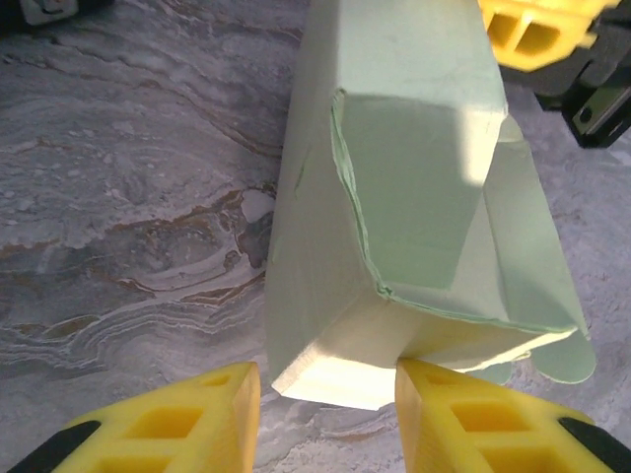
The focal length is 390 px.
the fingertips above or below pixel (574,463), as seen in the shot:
Above.
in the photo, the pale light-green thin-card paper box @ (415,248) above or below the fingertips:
Above.
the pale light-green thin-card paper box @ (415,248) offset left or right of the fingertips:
Right 0.022 m.
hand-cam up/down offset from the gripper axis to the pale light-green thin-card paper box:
Up 0.027 m.
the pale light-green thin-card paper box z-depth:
0.097 m.
